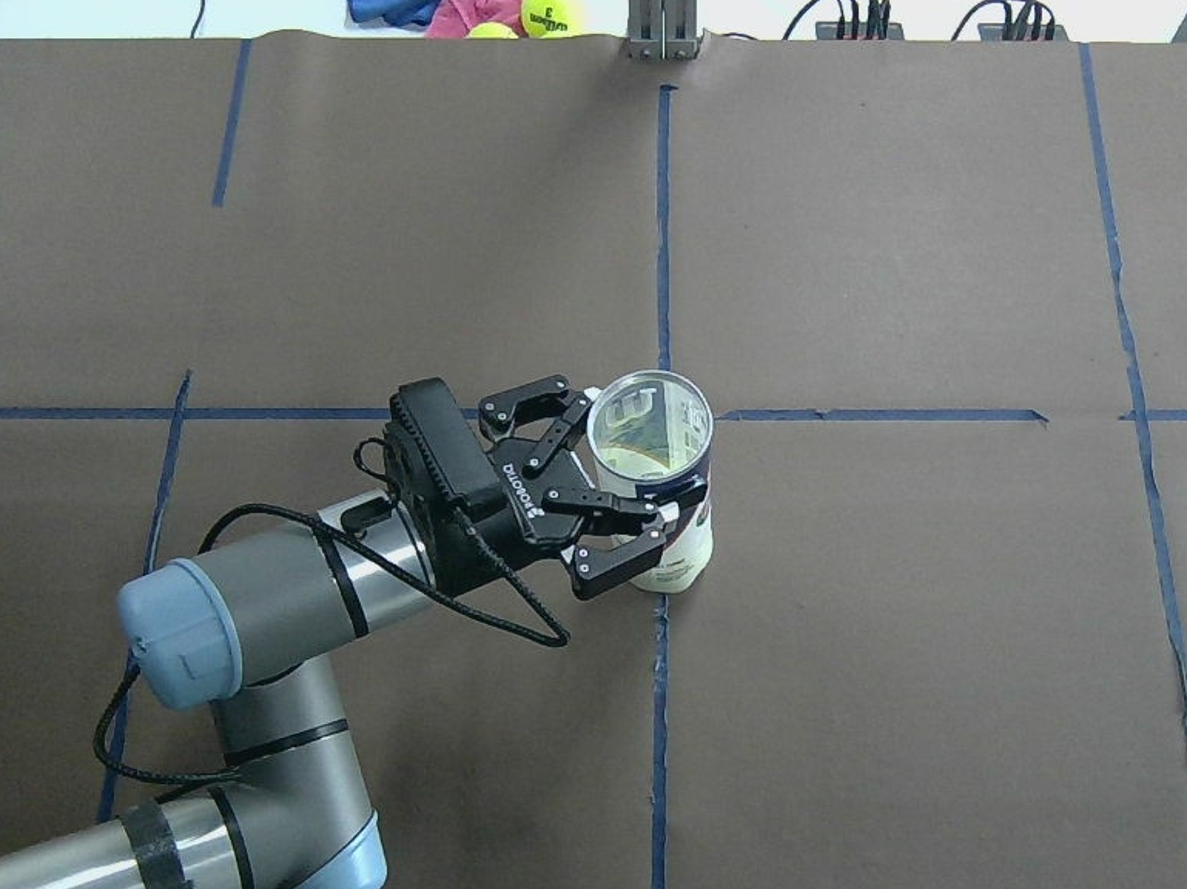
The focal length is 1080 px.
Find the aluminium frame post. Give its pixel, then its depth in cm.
(660, 22), 98.8 cm
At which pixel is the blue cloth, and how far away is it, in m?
(400, 8), 1.174 m
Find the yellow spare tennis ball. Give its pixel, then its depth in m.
(544, 13), 1.121 m
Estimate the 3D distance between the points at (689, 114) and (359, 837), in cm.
71.1
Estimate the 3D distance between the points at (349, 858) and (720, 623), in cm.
32.0
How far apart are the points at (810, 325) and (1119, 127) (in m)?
0.370
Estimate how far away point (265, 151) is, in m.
0.980
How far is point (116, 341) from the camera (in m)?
0.921
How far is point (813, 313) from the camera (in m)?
0.934
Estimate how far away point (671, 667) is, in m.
0.822
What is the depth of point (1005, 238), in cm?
96.7
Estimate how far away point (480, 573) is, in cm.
61.9
